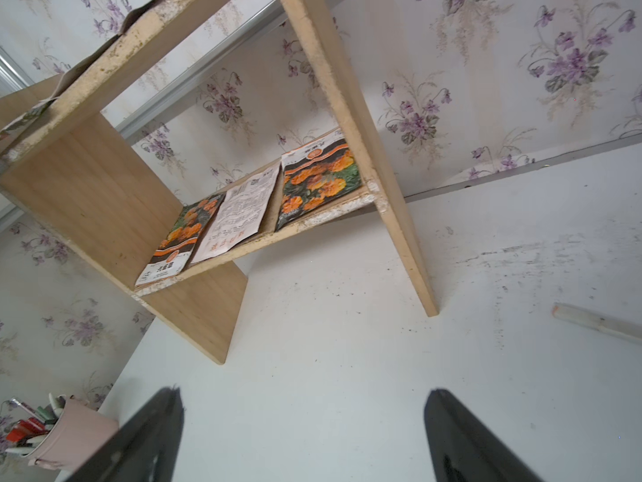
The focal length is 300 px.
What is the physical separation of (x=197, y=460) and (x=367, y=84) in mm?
633

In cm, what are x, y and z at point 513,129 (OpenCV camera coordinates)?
(32.4, -17.7, 53.4)

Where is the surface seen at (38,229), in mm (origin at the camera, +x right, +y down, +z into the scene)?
(-660, -24, 643)

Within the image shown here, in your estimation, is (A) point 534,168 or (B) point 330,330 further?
(A) point 534,168

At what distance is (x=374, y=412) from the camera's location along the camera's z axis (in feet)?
1.239

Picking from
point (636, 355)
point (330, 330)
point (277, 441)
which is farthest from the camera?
point (330, 330)

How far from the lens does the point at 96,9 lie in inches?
20.59

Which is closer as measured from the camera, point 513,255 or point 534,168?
point 513,255

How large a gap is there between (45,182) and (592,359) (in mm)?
647

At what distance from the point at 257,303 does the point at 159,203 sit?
26.4 cm

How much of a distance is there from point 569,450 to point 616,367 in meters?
0.088

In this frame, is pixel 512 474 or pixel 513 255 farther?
pixel 513 255

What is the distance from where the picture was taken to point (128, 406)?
59.4cm

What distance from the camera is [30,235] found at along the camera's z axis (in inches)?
24.71

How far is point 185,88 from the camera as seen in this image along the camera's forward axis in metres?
0.552

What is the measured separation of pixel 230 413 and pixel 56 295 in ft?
1.732

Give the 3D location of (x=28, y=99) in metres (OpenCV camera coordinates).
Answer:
(-0.391, -0.176, 0.363)

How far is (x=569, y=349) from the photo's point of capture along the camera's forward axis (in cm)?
33.5

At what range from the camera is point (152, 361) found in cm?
66.0

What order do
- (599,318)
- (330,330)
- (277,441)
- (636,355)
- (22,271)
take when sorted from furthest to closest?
(22,271)
(330,330)
(277,441)
(599,318)
(636,355)

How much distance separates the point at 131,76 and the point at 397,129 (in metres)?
0.439

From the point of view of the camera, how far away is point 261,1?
1.568ft

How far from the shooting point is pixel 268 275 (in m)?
0.668
